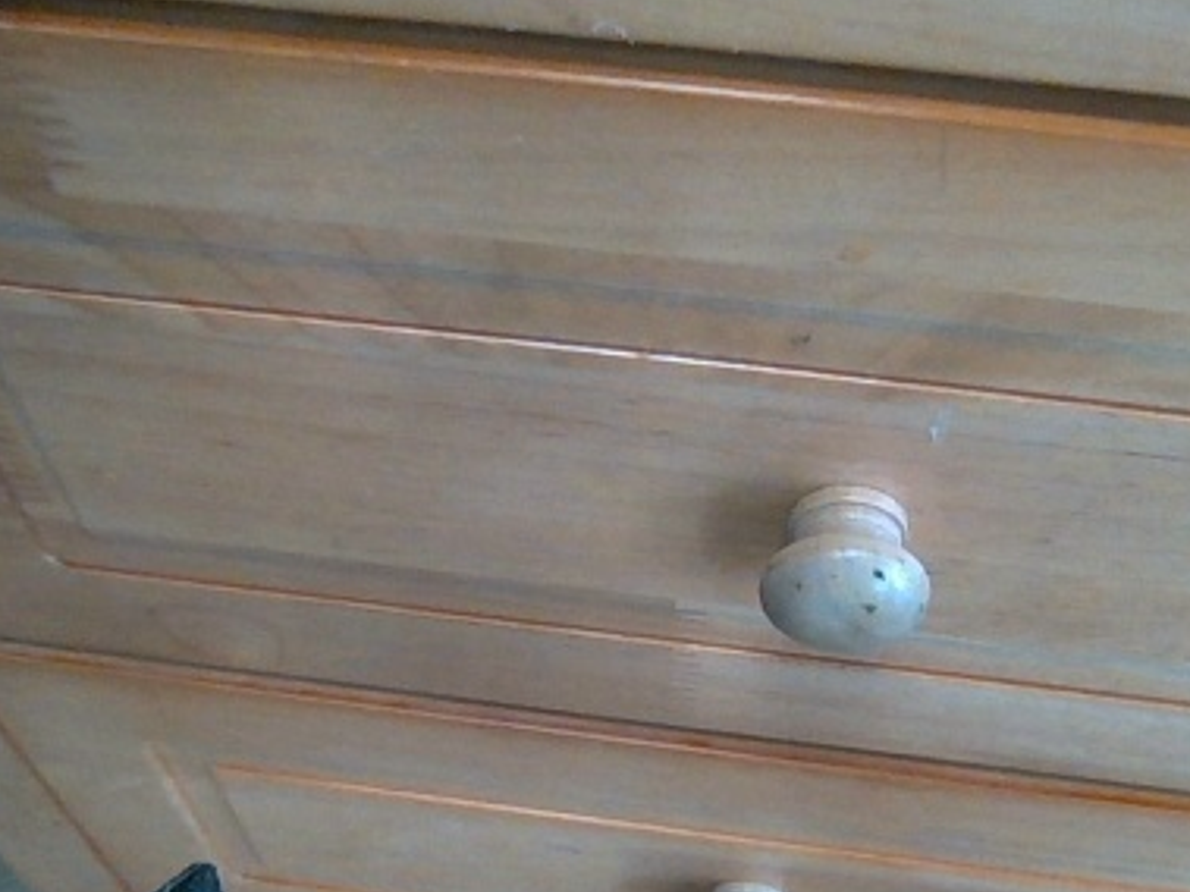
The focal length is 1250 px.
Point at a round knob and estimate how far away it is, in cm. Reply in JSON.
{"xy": [846, 588], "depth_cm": 17.8}
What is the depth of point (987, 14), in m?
0.125
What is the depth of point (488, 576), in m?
0.220
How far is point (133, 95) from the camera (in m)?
0.150
